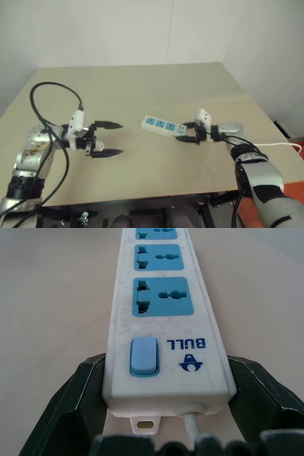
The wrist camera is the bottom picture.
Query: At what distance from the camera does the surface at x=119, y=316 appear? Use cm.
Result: 9.7 cm
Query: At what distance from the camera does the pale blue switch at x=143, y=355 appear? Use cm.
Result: 8.0 cm
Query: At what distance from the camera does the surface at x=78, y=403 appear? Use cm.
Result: 6.0 cm
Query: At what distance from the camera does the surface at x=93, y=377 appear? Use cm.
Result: 7.1 cm
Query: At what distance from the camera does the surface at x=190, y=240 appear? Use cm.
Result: 14.0 cm
